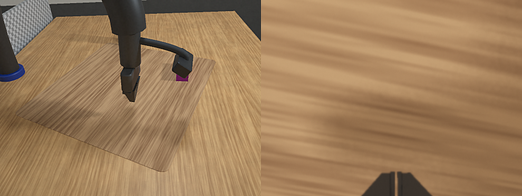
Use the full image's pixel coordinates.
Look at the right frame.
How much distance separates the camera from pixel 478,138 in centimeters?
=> 18.9 cm
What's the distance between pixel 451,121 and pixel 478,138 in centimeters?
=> 1.5 cm
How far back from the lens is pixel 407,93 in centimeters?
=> 17.6 cm
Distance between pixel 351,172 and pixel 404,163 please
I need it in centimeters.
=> 2.4 cm
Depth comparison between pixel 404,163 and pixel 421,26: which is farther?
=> pixel 404,163
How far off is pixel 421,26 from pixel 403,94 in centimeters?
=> 3.0 cm
